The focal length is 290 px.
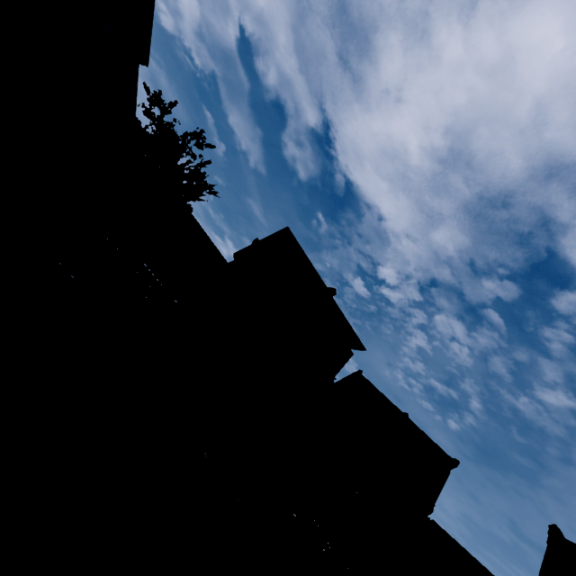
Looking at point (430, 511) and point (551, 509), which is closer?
point (430, 511)

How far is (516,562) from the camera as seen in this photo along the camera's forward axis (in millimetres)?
74125

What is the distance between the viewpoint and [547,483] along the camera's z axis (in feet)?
259

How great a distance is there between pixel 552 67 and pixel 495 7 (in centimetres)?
2255

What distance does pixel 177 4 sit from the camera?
239 ft

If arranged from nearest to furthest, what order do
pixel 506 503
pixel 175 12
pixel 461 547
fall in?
pixel 461 547, pixel 175 12, pixel 506 503

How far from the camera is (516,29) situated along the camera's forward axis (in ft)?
257

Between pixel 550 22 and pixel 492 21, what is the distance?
13.9 m

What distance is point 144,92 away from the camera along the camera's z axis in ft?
249

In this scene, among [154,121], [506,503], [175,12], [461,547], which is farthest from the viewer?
[506,503]

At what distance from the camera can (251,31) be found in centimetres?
7881

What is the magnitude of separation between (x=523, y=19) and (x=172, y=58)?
3712 inches

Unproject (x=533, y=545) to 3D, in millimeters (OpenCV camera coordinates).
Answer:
(63708, 66981, 74812)

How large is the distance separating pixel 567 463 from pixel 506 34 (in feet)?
390

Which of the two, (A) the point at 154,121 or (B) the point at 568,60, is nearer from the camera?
(A) the point at 154,121

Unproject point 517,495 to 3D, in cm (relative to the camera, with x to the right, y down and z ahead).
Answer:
(6318, 5722, 7944)

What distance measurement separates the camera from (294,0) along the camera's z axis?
7762cm

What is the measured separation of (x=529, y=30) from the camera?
255 feet

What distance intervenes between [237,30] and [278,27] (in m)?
11.5

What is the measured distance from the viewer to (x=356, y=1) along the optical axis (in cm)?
7894

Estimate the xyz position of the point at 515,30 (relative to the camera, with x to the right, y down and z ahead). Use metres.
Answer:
(61.84, -70.17, 78.38)

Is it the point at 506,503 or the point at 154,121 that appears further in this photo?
the point at 506,503

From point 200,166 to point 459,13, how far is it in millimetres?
108841
